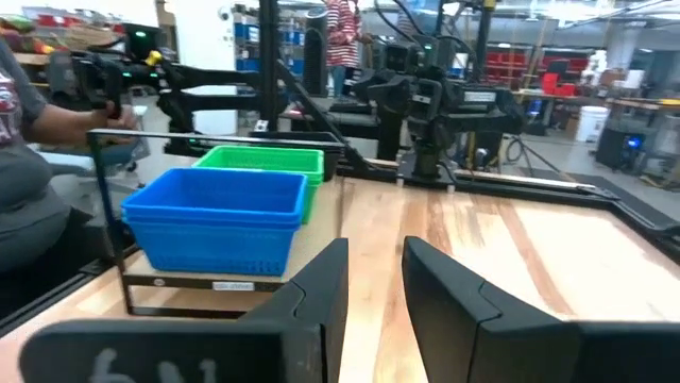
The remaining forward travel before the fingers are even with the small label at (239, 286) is 7 inches.
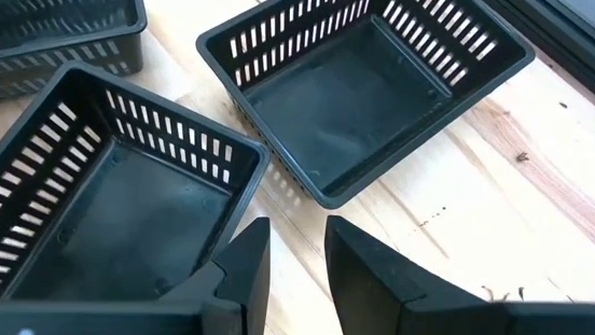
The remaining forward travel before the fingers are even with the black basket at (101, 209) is 4 inches.
